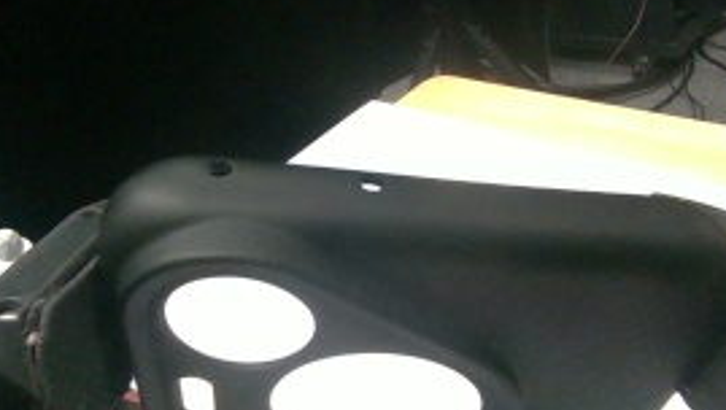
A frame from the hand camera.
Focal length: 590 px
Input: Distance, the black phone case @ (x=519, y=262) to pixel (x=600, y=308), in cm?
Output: 1.3 cm
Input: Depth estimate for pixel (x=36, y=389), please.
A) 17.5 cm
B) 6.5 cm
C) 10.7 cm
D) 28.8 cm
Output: B) 6.5 cm
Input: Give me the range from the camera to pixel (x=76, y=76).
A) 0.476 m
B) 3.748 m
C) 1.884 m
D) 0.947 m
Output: D) 0.947 m
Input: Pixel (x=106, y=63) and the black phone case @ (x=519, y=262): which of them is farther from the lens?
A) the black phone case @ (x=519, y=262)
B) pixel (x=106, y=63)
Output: B) pixel (x=106, y=63)
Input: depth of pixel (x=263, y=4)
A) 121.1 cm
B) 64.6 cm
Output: A) 121.1 cm
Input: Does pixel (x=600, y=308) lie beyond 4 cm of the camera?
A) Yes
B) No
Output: A) Yes
